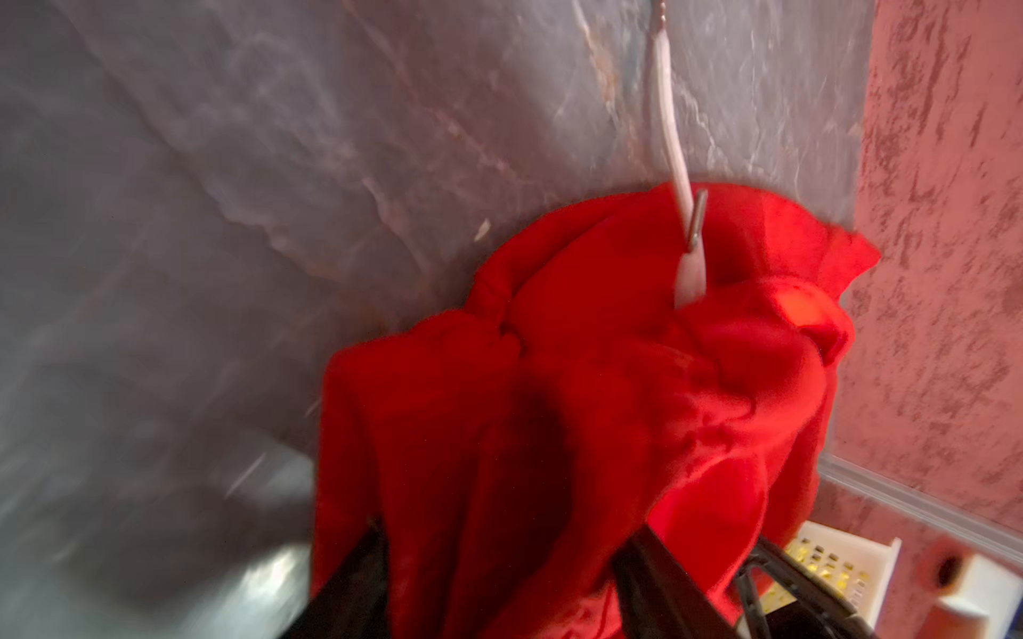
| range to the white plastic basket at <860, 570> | 0.398 metres |
